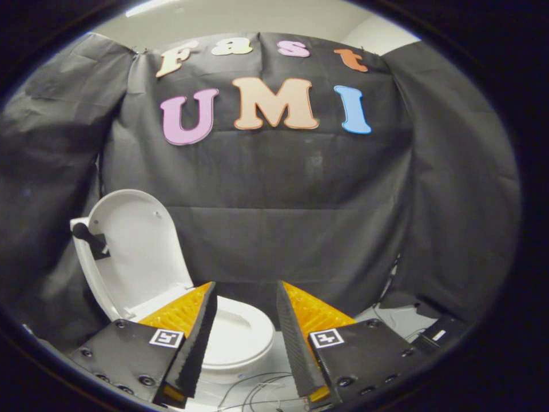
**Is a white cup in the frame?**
no

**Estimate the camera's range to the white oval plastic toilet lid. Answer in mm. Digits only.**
448

